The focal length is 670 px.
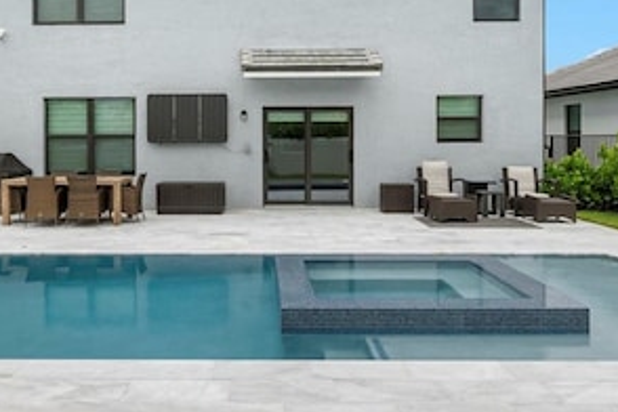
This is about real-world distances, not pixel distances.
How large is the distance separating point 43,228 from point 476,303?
1193cm

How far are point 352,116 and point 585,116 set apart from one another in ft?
54.9

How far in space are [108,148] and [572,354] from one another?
16.0 meters

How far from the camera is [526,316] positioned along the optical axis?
29.4 ft

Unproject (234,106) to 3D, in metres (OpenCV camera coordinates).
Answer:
(-2.35, -3.14, 20.53)

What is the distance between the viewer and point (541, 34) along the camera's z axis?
21.0 metres

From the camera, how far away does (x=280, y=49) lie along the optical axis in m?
20.5

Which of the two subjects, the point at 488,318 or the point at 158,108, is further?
the point at 158,108

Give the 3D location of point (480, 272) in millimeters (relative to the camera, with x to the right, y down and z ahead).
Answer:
(2930, 1093, 12007)

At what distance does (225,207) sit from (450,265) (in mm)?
9469

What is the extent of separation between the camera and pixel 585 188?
2182 cm

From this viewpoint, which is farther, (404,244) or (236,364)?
(404,244)

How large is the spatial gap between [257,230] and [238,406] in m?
10.6

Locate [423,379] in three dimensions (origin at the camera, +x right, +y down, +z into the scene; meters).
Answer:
(1.11, 1.68, 6.94)

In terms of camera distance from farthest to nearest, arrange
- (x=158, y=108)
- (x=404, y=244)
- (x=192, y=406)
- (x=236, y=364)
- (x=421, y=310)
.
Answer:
(x=158, y=108), (x=404, y=244), (x=421, y=310), (x=236, y=364), (x=192, y=406)

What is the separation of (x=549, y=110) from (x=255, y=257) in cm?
2778

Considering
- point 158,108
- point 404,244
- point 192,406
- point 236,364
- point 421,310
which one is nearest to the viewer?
point 192,406

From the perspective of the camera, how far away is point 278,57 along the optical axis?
20016 mm

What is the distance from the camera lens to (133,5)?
1999 cm

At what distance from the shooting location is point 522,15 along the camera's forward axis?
2089 centimetres

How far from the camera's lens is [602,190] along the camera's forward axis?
70.7 ft

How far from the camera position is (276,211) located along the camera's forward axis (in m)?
20.2
